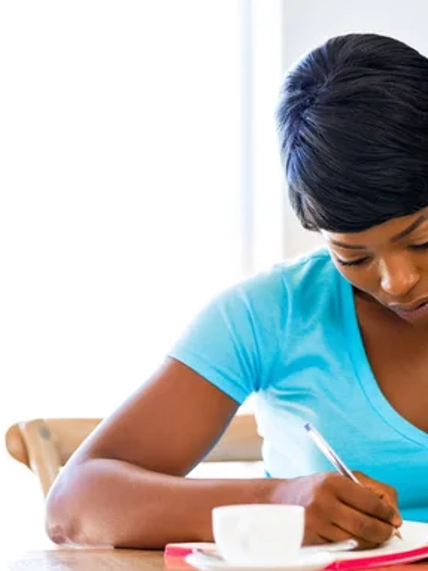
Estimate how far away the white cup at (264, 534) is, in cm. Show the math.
Endpoints: (212, 534), (303, 534)
True size ≈ 6.8 cm
Apparent size = 303 - 212 = 91 px
Focal length ≈ 2780 px
Depth = focal length · true size / apparent size = 2780 · 6.8 / 91 = 207.7 cm
